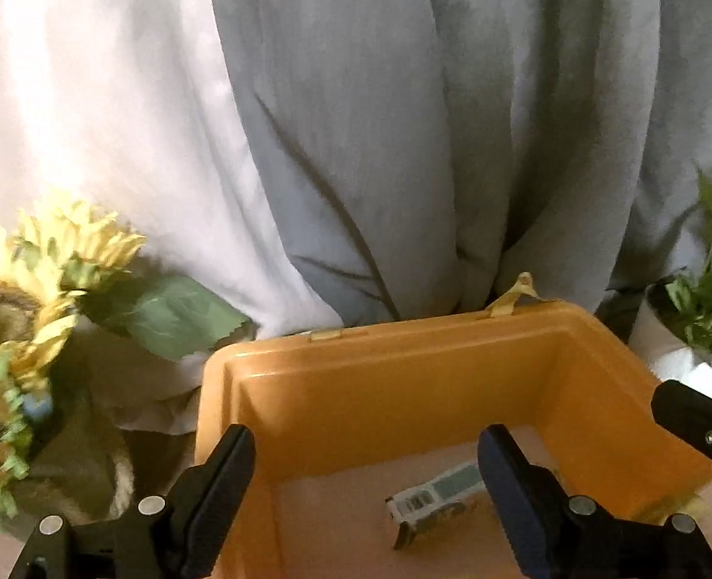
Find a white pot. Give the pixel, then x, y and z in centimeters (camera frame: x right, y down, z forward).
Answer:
[679,355], at (25.7, 4.4, 21.8)

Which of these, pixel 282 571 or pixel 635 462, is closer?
pixel 635 462

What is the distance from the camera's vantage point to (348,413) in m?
0.266

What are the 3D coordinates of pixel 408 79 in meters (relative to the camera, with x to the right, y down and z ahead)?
(0.030, -0.129, 0.206)

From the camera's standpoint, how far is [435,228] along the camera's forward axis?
282 millimetres

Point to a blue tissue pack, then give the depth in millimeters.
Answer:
(433,494), 218 millimeters

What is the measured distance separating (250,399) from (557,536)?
21.4 cm

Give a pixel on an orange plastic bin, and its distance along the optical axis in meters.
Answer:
(371, 367), 0.251 meters

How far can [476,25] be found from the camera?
0.200 metres

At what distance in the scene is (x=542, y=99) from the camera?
28.0cm

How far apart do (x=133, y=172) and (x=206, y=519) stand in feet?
0.724

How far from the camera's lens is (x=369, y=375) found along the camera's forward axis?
0.254 m

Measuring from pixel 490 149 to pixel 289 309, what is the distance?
0.211 metres

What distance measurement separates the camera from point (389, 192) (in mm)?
261

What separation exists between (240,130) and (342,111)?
0.108 metres

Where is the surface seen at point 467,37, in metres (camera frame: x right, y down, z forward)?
(0.072, -0.170, 0.206)

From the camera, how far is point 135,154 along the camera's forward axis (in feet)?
0.670

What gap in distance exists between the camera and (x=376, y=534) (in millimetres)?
246

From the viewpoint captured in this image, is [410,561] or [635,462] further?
[410,561]

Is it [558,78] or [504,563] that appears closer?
[504,563]
